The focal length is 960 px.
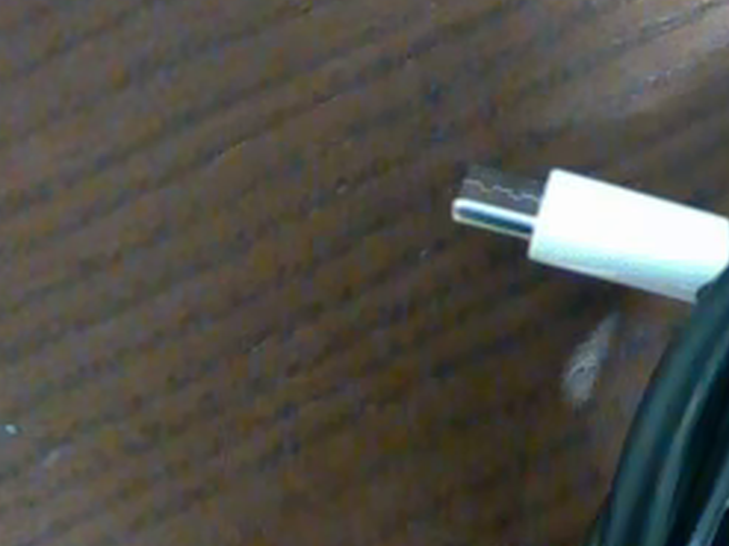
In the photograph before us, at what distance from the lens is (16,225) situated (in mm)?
88

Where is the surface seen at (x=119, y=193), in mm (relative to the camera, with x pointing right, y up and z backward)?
(-20, 6, -88)

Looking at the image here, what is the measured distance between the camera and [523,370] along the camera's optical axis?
89 millimetres

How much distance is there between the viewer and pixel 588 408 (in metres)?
0.089

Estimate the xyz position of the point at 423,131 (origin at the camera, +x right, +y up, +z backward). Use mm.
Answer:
(5, 12, -86)

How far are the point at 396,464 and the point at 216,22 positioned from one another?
4.1 cm

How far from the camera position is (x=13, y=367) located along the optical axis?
3.56 inches

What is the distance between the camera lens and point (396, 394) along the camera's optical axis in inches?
3.53

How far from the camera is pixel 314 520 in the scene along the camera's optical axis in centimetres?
9.2

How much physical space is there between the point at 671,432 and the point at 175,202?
1.81 inches

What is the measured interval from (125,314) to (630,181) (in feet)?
0.150

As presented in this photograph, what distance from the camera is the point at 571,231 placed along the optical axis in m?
0.083

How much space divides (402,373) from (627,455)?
0.023 m

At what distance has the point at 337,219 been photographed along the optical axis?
8.7 centimetres

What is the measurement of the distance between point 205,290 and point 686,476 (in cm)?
4.4

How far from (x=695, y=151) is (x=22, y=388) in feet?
0.205

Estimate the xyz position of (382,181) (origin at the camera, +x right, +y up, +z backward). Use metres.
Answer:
(0.002, 0.008, -0.087)

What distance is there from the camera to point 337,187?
3.42 inches
